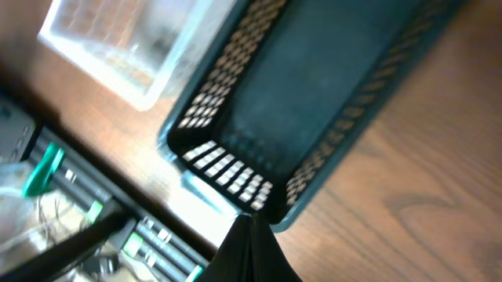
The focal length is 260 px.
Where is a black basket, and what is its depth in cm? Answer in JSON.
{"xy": [309, 59], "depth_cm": 25.9}
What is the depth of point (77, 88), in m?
0.32
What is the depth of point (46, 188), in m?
0.32
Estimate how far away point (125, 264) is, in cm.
31.7
